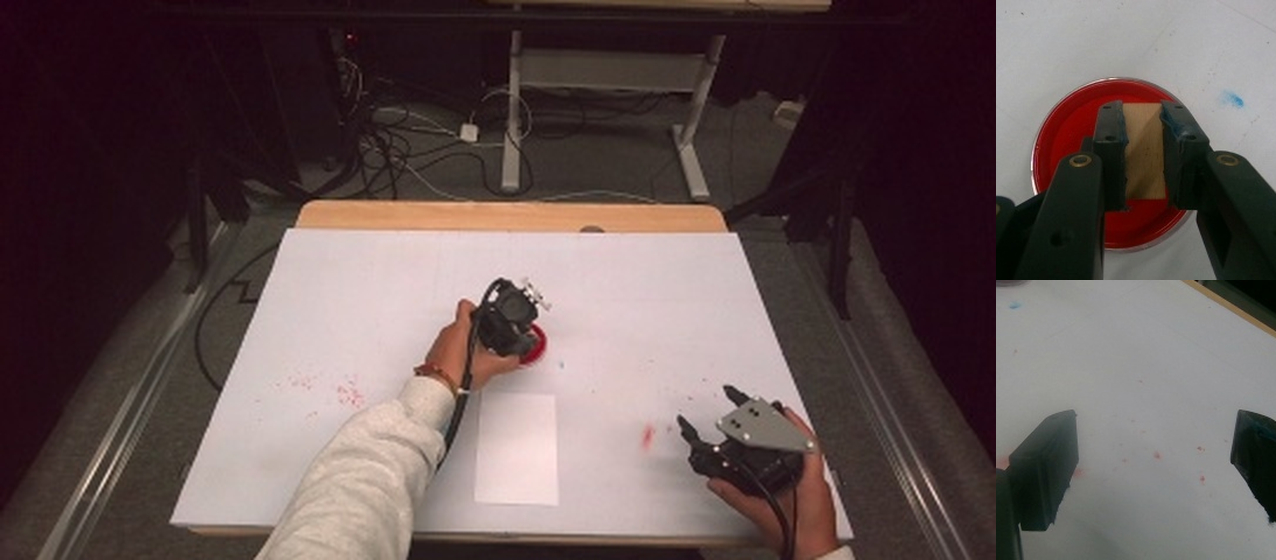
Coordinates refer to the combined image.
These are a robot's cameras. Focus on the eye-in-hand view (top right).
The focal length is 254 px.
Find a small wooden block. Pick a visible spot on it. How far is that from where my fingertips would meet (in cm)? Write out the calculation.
Where the fingertips would meet: at (1139, 129), depth ≈ 10.8 cm
Small wooden block: at (1146, 153), depth ≈ 10.3 cm
Forward = object depth - fingertip depth = 10.3 - 10.8 = -0.5 cm
Right of the fingertips ≈ 0.3 cm
Down from the fingertips ≈ 1.0 cm
Total distance = √(forward² + right² + down²) = √((-0.5)² + 0.3² + 1.0²) = 1.2 cm
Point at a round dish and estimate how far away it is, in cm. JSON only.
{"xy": [1061, 131], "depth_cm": 11.9}
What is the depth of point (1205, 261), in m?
0.116
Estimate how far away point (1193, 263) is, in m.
0.117
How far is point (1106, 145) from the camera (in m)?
0.081
